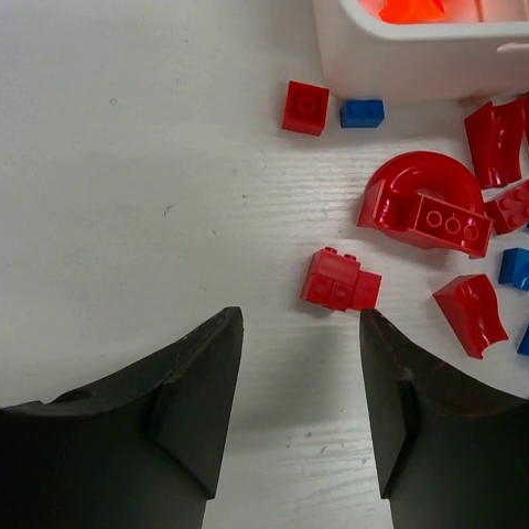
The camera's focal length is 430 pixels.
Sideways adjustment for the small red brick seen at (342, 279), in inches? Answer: Seen from the wrist camera, the small red brick seen at (342, 279) is offset from the fingertips by 0.5 in to the right.
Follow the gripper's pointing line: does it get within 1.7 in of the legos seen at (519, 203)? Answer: No
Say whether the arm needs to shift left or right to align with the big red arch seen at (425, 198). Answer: Compared with the jaws, the big red arch seen at (425, 198) is off to the right.
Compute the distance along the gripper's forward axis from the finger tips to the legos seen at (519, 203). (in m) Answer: The fingertips would draw level with the legos seen at (519, 203) after a forward move of 0.055 m.
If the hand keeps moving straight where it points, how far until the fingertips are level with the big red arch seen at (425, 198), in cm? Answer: Counting only the direction the gripper points, the big red arch seen at (425, 198) is ahead of the jaw tips by 4.2 cm.
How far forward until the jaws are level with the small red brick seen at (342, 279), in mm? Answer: In the pointing direction, the distance still to close between the jaws and the small red brick seen at (342, 279) is 17 mm.
